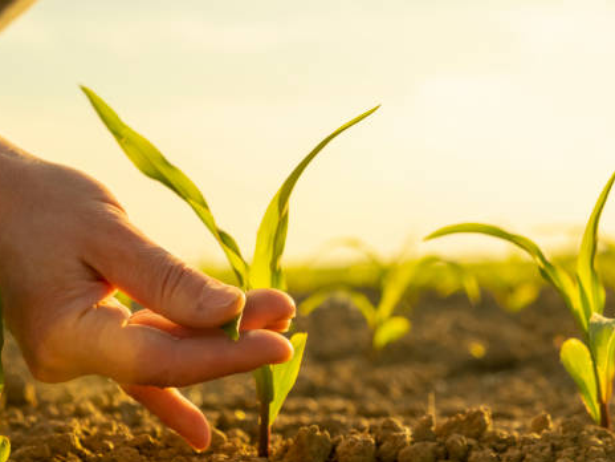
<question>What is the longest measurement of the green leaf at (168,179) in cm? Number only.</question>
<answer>11.2</answer>
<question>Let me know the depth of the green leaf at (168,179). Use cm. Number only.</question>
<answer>51.2</answer>
